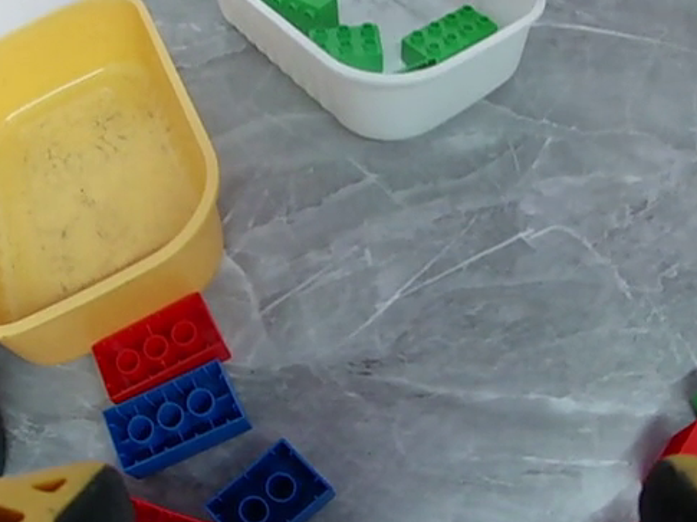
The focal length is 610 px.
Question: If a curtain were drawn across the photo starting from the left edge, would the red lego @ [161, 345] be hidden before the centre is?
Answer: yes

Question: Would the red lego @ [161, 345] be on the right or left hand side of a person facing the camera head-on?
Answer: right

